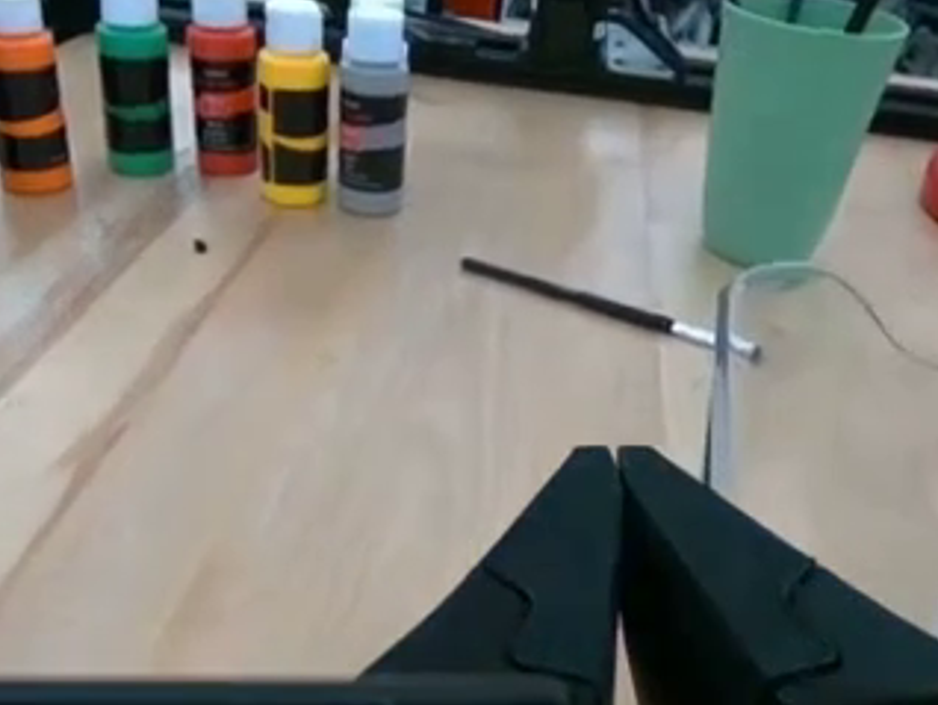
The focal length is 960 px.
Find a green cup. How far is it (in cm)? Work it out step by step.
Location: (809, 122)
Opposite edges: (713, 119), (862, 140)
Apparent size = √((862 - 713)² + (140 - 119)²) = 150 px
True size ≈ 7.0 cm
Depth = focal length × true size / apparent size = 960 × 7.0 / 150 = 44.8 cm
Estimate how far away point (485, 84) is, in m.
0.709
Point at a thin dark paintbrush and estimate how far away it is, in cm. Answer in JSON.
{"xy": [573, 293], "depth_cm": 43.9}
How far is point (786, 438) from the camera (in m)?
0.367
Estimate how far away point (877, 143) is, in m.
0.688
